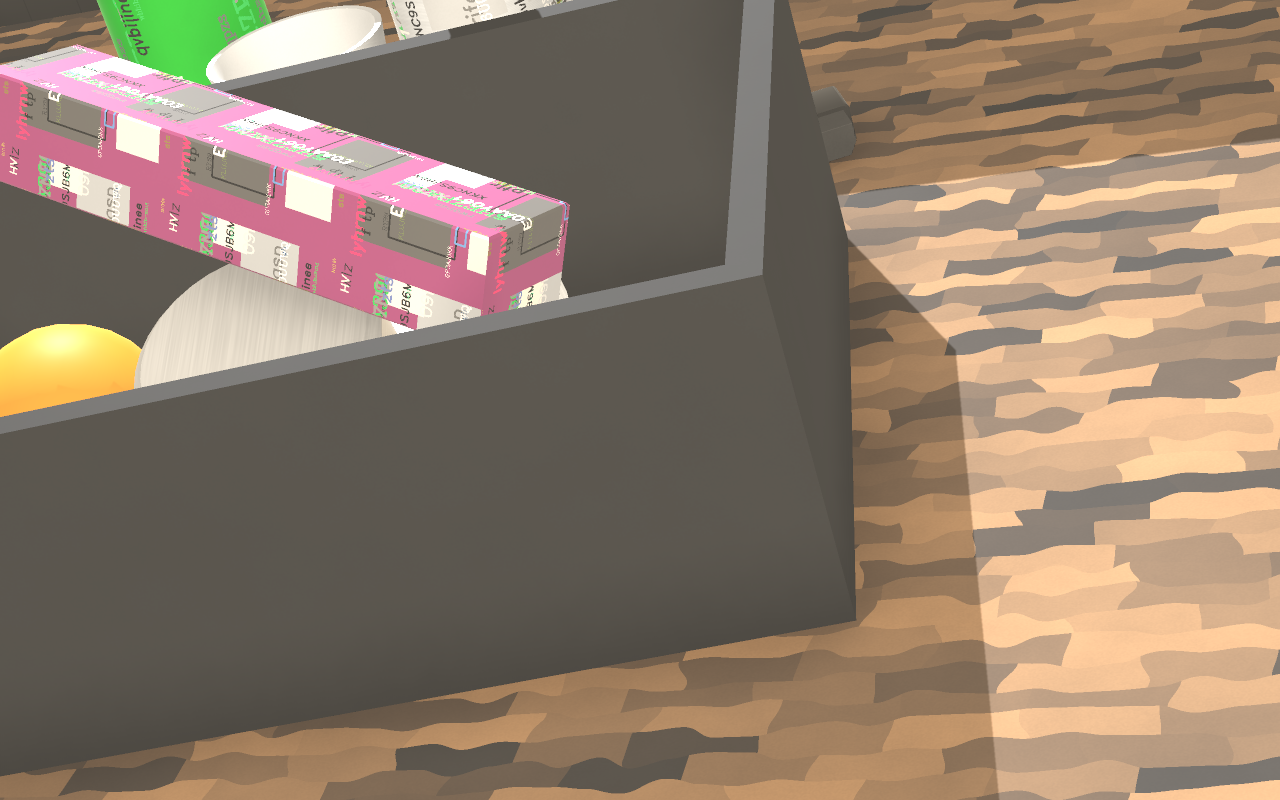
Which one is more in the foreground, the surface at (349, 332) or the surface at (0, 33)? the surface at (349, 332)
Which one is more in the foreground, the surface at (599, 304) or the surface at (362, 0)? the surface at (599, 304)
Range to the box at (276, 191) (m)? 0.789 m
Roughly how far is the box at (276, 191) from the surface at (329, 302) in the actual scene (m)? 0.043 m
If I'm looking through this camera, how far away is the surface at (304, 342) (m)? 0.803 m
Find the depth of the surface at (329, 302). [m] 0.811 m
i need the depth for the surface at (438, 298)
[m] 0.769 m
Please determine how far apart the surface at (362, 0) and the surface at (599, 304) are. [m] 0.727 m
